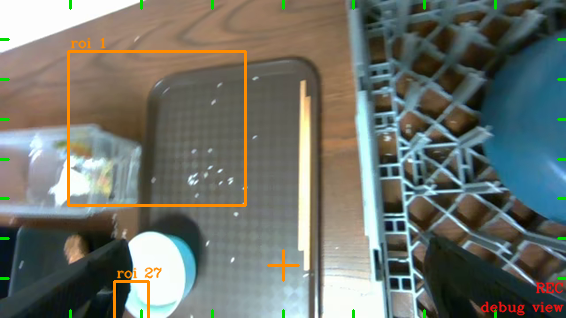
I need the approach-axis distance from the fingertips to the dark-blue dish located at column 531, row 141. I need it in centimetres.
16.1 centimetres
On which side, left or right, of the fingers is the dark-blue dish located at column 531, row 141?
right
